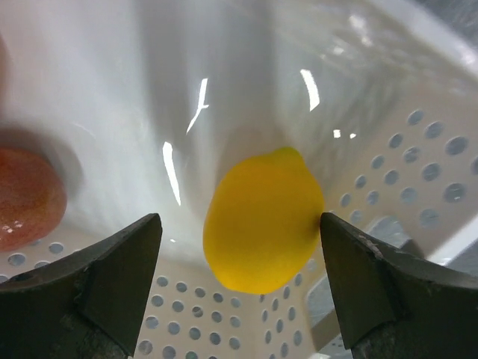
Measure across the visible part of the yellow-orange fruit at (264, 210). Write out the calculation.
Real size ≈ 8.3 cm
Opposite edges: (252, 293), (274, 150)
Size in the image = sqrt((274 - 252)^2 + (293 - 150)^2) = 145 px
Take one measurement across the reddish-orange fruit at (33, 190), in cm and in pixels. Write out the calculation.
Real size ≈ 5.2 cm
Opposite edges: (33, 152), (33, 241)
Size in the image = 241 - 152 = 89 px
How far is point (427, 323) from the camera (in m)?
0.06
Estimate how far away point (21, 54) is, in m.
0.15
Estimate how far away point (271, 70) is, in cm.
15.8
